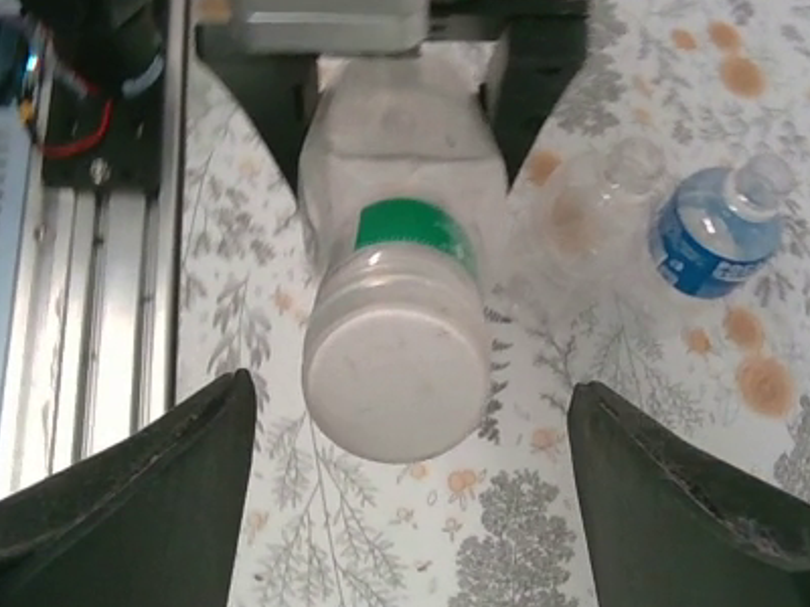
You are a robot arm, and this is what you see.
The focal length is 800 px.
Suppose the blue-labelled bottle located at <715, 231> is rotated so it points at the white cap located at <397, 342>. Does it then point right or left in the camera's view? left
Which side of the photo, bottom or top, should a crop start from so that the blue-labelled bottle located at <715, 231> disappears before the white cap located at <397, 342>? top
